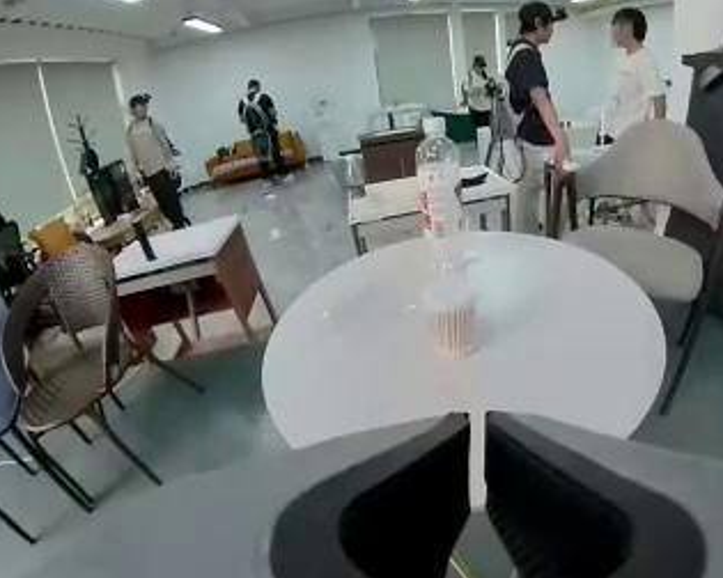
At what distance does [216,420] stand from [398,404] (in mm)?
1230

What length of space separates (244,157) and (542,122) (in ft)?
17.61

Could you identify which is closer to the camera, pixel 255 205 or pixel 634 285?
pixel 634 285

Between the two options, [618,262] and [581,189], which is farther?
[581,189]

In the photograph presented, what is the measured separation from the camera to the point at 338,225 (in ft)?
11.46

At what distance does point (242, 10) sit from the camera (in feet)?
14.92

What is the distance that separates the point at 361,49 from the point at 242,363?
5.39 metres

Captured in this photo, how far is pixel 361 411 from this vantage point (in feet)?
1.14

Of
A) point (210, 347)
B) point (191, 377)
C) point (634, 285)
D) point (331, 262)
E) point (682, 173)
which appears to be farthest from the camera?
point (331, 262)

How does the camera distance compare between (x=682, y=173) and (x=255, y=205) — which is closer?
(x=682, y=173)

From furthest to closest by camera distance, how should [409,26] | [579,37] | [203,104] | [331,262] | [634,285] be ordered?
[203,104]
[409,26]
[579,37]
[331,262]
[634,285]

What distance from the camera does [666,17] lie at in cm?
289.6

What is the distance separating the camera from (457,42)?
463.0cm

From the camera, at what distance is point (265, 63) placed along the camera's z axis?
5.15 metres

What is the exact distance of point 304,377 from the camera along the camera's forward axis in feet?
1.34

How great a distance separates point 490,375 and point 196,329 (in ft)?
5.49

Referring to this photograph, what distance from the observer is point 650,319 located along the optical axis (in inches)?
12.38

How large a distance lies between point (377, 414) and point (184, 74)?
21.974 ft

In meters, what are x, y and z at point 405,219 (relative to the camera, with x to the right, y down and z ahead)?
(0.167, -0.280, 1.377)

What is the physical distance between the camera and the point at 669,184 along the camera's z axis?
2.475 feet

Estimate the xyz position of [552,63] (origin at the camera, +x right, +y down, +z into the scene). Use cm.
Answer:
(270.0, -347.8, 402.7)

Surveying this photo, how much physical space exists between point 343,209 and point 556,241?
347.4 centimetres

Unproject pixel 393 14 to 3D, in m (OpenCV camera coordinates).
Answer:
(0.236, -4.419, 4.695)
